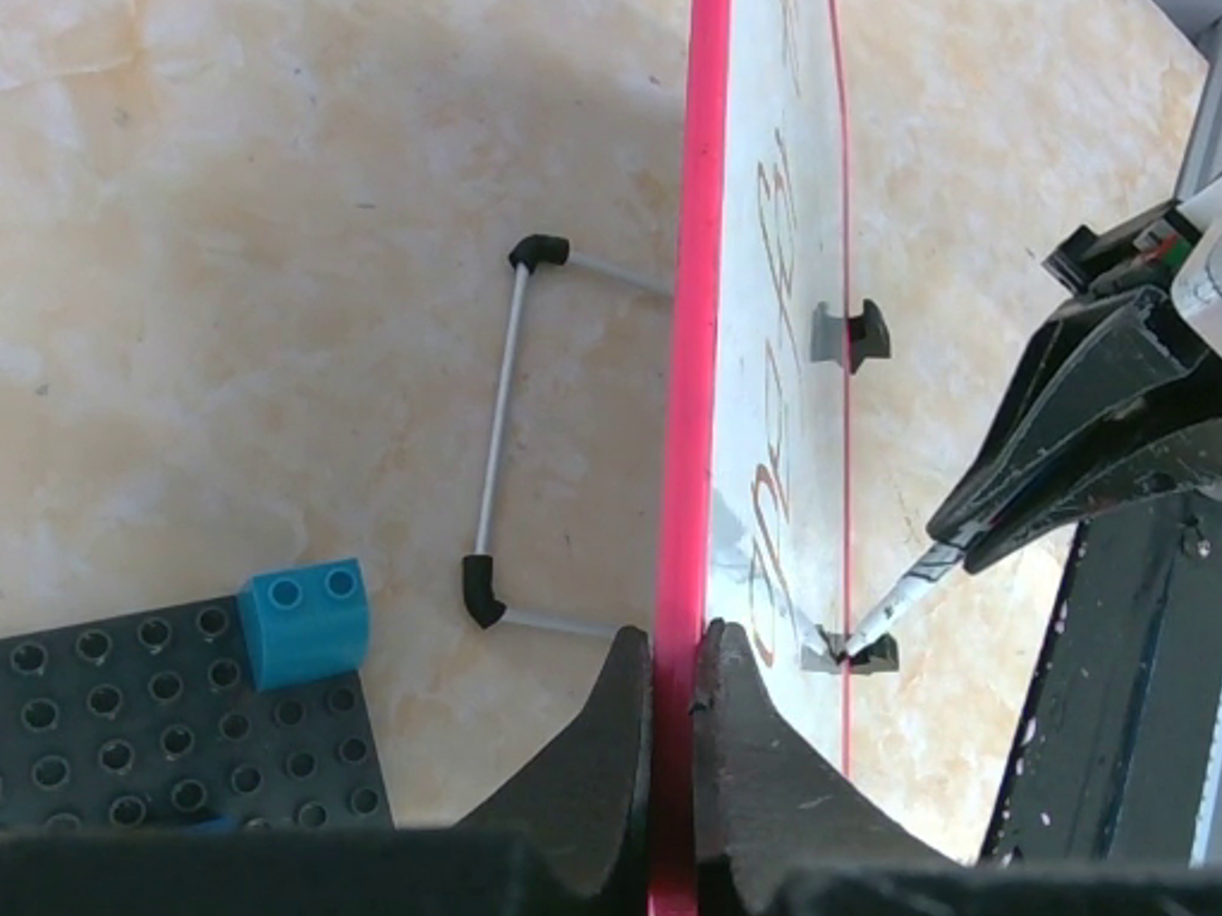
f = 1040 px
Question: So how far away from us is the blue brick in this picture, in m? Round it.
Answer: 0.30 meters

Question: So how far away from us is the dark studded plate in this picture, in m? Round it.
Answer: 0.29 meters

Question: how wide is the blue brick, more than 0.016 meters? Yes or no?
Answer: Yes

